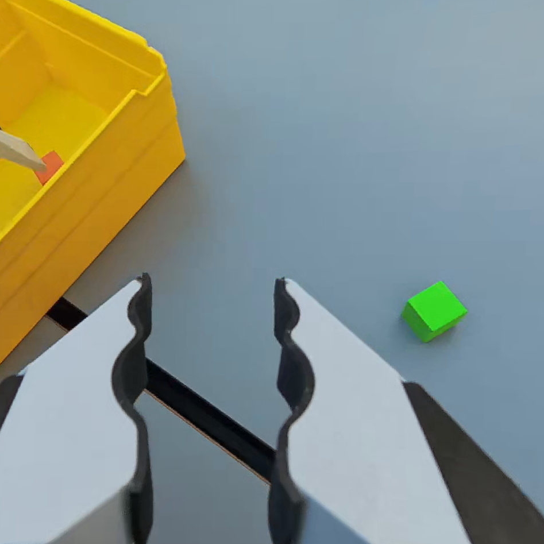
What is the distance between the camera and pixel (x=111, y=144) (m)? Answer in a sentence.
From the viewpoint of this photo, pixel (x=111, y=144) is 0.31 metres away.
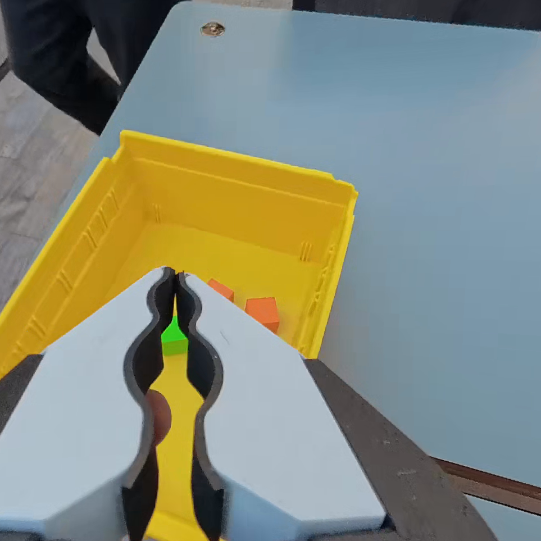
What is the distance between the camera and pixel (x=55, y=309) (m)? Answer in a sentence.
From the viewpoint of this photo, pixel (x=55, y=309) is 0.35 metres away.
